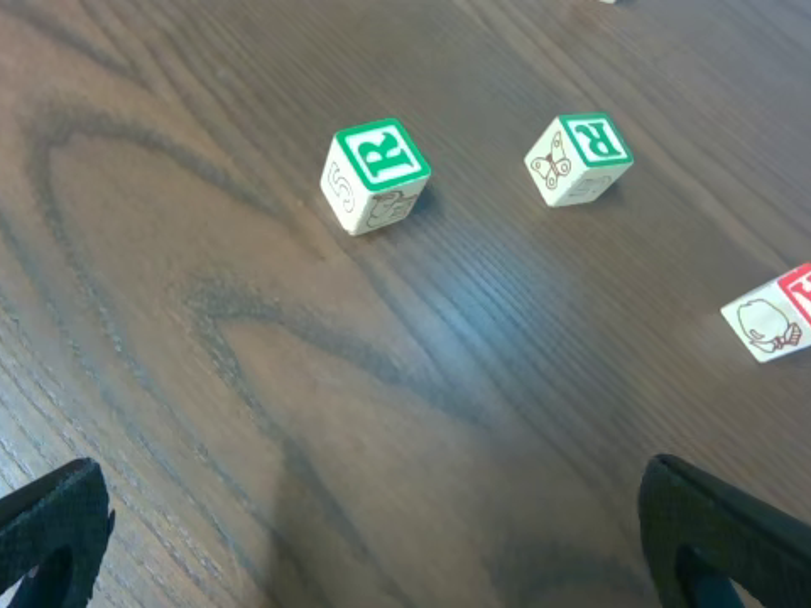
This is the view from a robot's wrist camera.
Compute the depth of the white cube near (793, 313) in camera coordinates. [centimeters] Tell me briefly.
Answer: 23.0 cm or so.
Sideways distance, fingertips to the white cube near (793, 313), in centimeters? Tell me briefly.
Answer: It comes to 18.1 cm to the right.
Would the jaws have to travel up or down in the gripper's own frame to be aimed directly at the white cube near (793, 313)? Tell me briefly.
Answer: The gripper should go down.
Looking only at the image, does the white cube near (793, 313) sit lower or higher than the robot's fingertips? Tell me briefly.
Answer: The white cube near (793, 313) is higher in the image.
